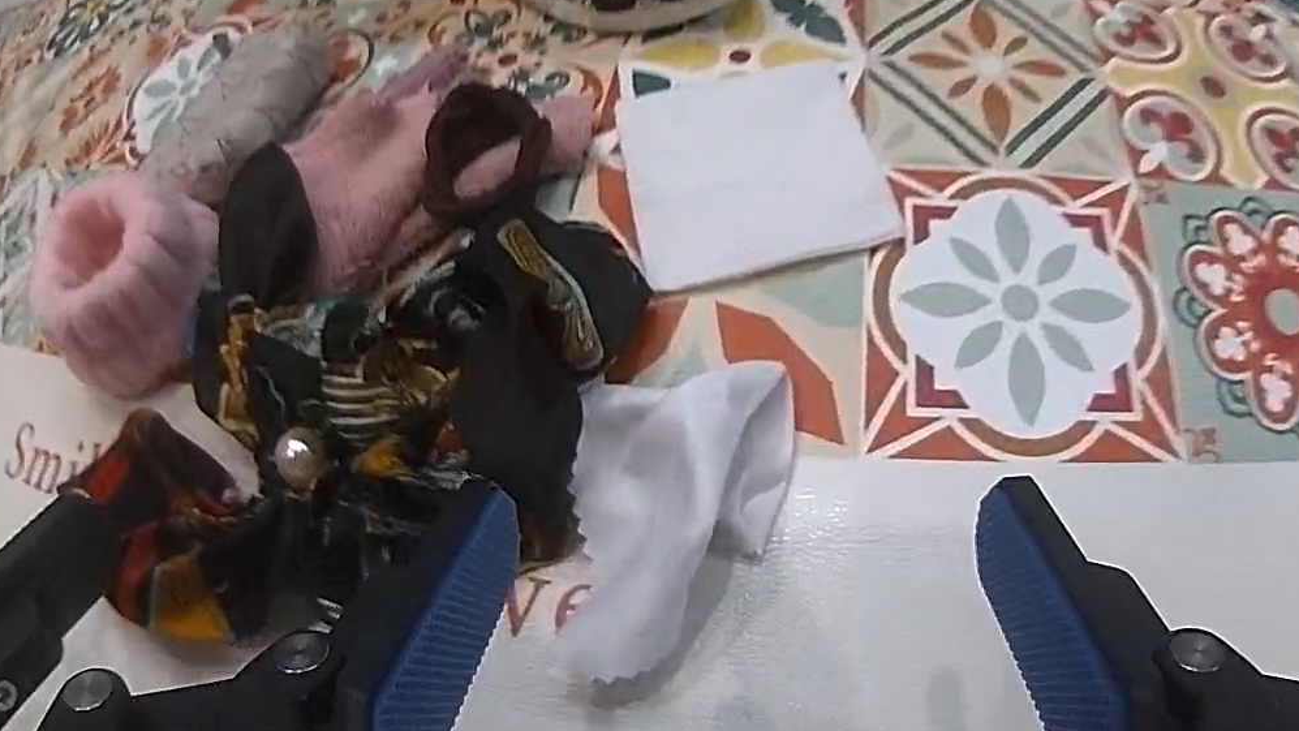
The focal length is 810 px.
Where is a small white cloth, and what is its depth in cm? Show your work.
Pixel: (744, 175)
Edge pixels: (631, 199), (867, 144)
Span in the image = sqrt((867 - 631)^2 + (199 - 144)^2) = 242 px
Actual span ≈ 7.6 cm
Depth = focal length * actual span / span in the image = 810 * 7.6 / 242 = 25.4 cm
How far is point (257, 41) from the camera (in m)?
0.308
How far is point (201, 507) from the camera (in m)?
0.178
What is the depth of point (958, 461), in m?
0.196
